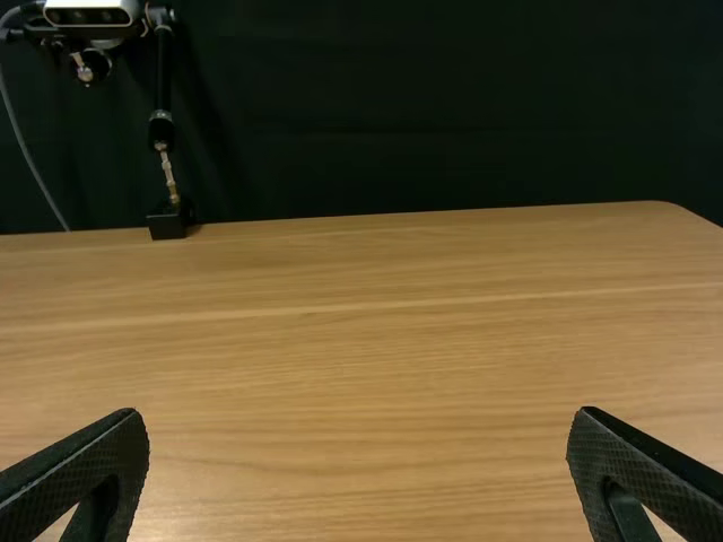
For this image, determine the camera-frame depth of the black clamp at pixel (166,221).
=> Somewhere near 57.5cm.
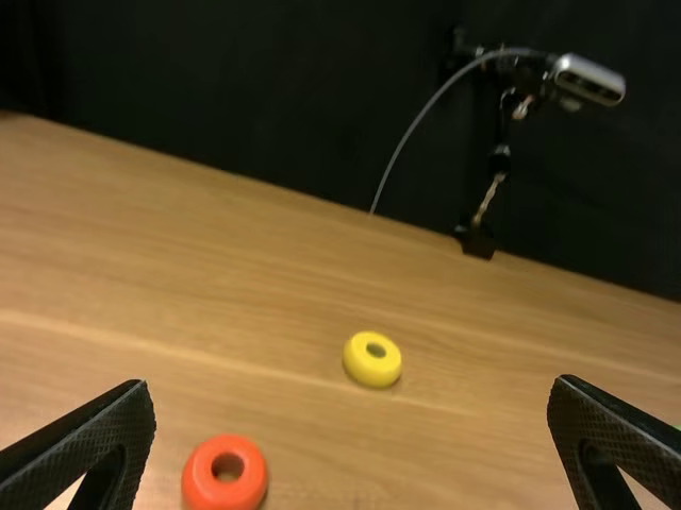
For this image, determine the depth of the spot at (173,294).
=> Somewhere near 34.0cm.
